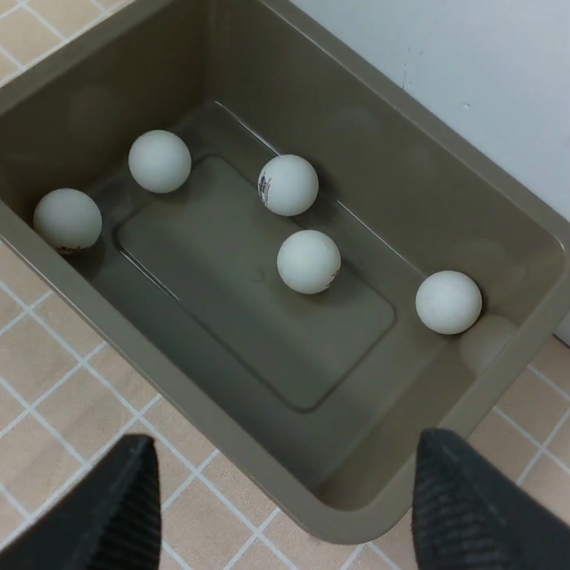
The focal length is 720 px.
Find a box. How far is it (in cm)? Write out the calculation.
Position in the image: (5, 229)
Opposite edges: (50, 55), (484, 416)
Size in the image = √((484 − 50)² + (416 − 55)²) = 565 px
True size ≈ 30.8 cm
Depth = focal length × true size / size in the image = 720 × 30.8 / 565 = 39.2 cm
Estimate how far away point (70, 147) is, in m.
0.45
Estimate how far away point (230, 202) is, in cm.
48.8
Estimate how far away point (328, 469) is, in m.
0.42
